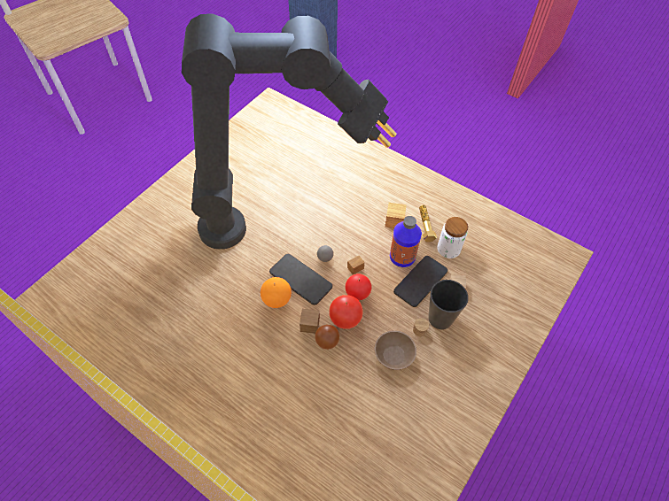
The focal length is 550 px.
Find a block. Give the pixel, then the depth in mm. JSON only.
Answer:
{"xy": [309, 320], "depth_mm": 1269}

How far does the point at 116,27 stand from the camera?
247.8cm

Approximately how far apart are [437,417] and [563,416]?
3.313 feet

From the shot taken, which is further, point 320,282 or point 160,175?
point 160,175

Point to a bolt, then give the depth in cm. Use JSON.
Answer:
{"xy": [427, 226], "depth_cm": 144.8}

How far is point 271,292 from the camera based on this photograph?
128.2cm

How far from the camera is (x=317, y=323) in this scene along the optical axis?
1266 mm

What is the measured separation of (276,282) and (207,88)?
0.479 m

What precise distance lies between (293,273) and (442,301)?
372 mm

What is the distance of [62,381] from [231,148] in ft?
3.675

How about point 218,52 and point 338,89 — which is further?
point 338,89

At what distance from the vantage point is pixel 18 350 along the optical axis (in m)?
2.076

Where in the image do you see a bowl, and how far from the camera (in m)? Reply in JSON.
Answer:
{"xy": [395, 350], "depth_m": 1.271}

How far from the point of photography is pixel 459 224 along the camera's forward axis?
134.9cm

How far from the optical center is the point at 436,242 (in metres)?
1.449

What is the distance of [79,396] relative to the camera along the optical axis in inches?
77.92

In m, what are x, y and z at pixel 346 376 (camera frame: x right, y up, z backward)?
(0.028, -0.285, -1.237)

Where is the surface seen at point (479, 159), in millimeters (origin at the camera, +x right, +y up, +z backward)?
(704, 440, -2667)

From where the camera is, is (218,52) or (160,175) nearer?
(218,52)

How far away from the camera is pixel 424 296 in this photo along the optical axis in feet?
4.426
